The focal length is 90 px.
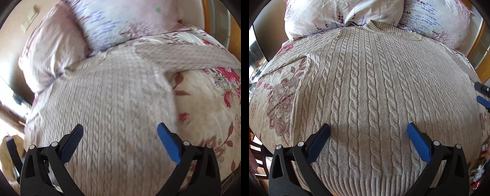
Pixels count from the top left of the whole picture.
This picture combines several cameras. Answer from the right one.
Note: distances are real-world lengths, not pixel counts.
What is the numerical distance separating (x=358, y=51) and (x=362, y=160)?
0.19 m

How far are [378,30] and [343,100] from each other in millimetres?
282

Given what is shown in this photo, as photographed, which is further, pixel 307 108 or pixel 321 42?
pixel 321 42

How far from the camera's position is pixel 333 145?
0.317 ft

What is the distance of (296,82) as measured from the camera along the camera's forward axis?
0.14m

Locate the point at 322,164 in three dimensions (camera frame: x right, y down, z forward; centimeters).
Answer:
(-5.8, 8.0, 8.2)

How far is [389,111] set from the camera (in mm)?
122

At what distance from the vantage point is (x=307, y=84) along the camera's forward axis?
0.13m

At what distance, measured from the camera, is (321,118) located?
0.368 ft

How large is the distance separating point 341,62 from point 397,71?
0.10 metres

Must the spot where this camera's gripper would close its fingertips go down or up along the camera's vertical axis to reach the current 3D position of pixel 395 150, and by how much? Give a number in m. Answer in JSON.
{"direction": "down", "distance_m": 0.028}

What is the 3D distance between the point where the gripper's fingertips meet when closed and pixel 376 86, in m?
0.05

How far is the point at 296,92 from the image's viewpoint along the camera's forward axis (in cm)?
11.7

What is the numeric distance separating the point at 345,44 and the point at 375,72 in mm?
128

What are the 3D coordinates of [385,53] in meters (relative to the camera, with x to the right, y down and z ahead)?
(0.036, -0.099, 0.183)

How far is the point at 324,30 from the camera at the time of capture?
27.0 cm

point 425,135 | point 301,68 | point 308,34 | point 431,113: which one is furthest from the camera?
point 308,34

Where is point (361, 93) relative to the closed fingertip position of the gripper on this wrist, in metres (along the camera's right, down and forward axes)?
(-0.011, -0.042, 0.001)

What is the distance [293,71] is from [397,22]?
38.1cm

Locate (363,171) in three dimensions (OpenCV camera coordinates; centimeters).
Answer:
(-0.6, 8.3, 8.2)

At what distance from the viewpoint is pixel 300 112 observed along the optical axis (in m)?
0.11

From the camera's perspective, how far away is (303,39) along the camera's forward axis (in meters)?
0.25

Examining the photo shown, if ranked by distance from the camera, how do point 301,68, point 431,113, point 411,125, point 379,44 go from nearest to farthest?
point 411,125 → point 431,113 → point 301,68 → point 379,44

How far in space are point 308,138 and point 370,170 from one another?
76mm

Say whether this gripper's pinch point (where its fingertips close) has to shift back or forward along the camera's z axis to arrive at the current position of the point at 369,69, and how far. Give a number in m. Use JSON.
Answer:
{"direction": "forward", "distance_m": 0.024}

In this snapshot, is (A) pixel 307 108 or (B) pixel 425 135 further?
(A) pixel 307 108

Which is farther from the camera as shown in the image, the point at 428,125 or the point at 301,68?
the point at 301,68
